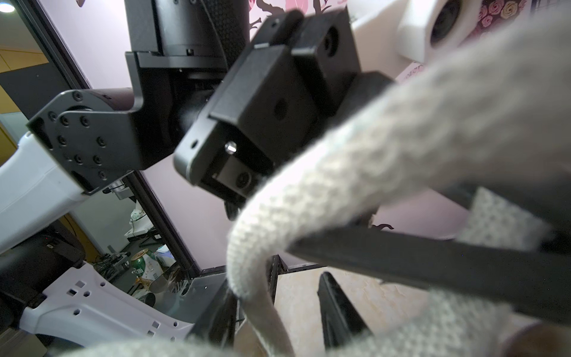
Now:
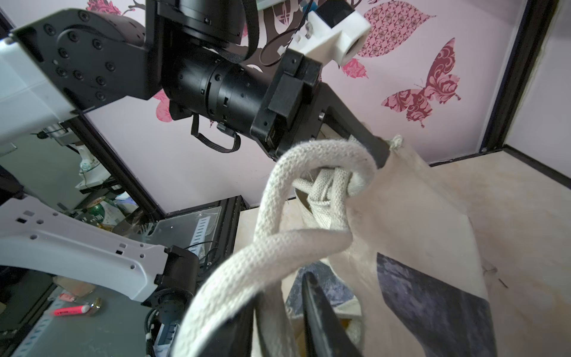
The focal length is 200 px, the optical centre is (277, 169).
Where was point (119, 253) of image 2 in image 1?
[151, 334]
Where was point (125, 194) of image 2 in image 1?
[165, 247]
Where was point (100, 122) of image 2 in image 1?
[150, 177]
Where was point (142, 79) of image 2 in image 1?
moved
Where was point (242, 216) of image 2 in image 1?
[281, 281]
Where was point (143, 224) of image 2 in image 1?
[179, 281]
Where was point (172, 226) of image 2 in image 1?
[206, 286]
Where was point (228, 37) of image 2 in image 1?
moved
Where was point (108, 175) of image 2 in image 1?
[153, 224]
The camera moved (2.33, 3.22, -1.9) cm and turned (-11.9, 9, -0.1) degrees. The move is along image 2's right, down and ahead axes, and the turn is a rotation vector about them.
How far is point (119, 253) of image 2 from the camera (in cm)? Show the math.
Match in image 1: (151, 334)
Lens distortion: small, but non-square pixels can throw off triangulation
Depth: about 27.7 cm
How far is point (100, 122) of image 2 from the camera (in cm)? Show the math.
Match in image 1: (150, 177)
Lens distortion: small
Corrected for the turn = (150, 177) rotated by (11.9, -9, 0.1) degrees = (98, 133)
Parallax in y = 133 - 122 = 11 px
Pixels from centre = 133 - 169 = -36 px
Depth = (focal length * move down - pixels from centre * move ahead) / parallax = (200 * 3.22 - (-36) * (-1.9)) / 11 = (644 - 68.4) / 11 = 575.6 / 11 = 52.3 cm
